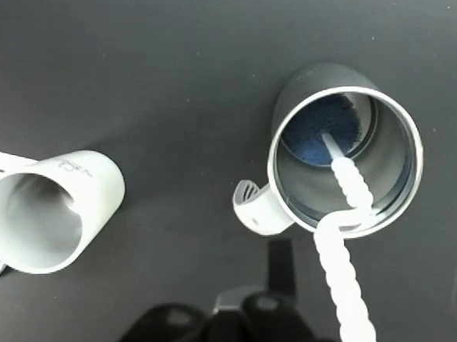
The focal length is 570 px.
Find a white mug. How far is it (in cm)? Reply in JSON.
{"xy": [51, 199], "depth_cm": 54.1}
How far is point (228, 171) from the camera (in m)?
0.551
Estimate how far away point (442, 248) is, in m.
0.566
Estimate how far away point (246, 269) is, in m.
0.581
